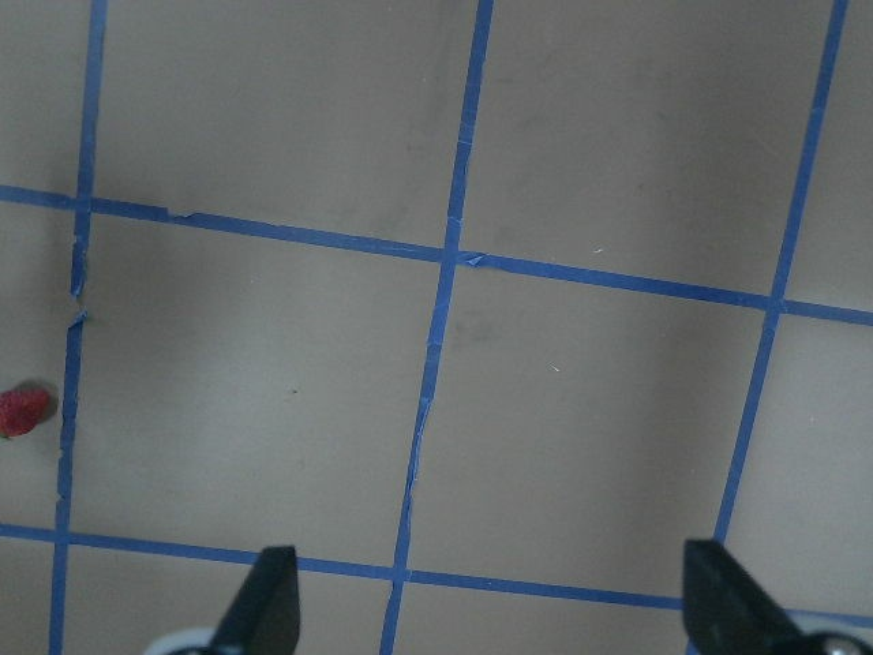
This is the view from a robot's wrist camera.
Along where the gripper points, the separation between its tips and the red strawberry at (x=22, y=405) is 9.9 inches.
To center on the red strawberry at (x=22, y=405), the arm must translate left.
